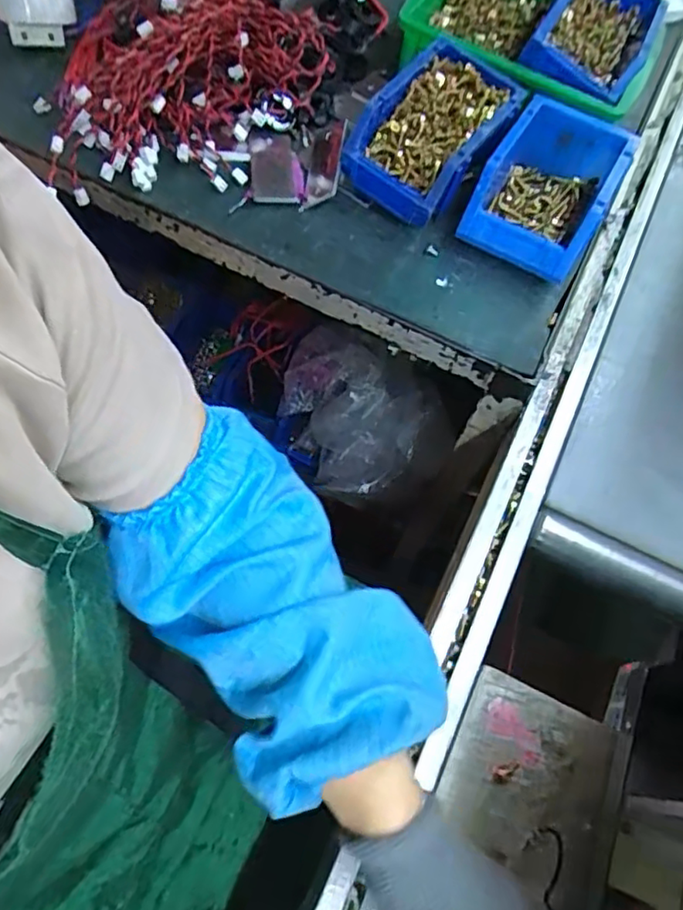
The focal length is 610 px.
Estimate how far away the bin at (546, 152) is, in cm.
58.2
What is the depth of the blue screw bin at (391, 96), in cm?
59.3
